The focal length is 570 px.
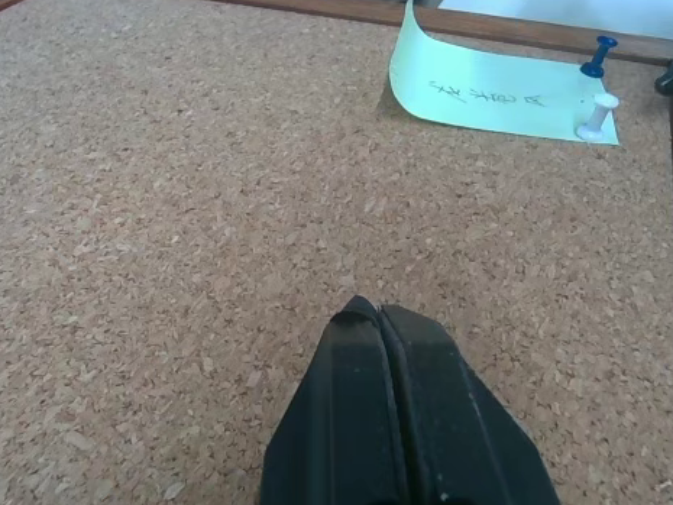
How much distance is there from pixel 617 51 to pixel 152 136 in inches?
6.31

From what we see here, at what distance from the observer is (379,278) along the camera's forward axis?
122mm

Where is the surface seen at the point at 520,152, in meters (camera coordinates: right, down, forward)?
(0.051, -0.028, 0.158)

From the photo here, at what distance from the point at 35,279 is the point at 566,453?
11.1cm

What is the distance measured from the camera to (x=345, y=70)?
0.20 m

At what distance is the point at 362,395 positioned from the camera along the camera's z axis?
70 mm

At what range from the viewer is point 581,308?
0.381 feet

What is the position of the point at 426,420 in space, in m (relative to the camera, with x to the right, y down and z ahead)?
(0.011, 0.020, 0.066)

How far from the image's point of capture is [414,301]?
0.384 feet

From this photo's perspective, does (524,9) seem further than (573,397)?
Yes

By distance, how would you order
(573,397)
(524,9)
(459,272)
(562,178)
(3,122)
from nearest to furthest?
(573,397), (459,272), (562,178), (3,122), (524,9)

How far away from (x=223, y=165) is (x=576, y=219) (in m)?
0.09

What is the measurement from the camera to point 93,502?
0.09 m

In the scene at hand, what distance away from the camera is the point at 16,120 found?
0.562ft

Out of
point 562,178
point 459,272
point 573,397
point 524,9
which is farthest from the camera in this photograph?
point 524,9

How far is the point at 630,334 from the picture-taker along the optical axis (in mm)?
111

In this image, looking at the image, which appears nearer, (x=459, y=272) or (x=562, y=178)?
(x=459, y=272)

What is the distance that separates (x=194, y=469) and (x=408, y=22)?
161 millimetres

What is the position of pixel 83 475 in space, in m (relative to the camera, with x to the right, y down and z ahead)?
(-0.041, 0.036, 0.090)

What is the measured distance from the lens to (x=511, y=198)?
0.14 meters

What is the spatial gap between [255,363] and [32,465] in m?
0.04

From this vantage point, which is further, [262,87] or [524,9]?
[524,9]

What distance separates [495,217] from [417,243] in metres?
0.02
